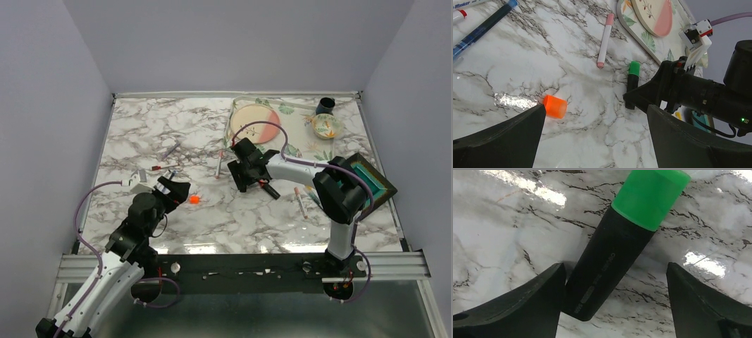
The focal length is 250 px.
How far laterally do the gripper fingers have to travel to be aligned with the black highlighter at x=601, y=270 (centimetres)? 0.7 to the left
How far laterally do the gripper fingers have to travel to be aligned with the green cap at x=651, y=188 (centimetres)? 1.8 to the right
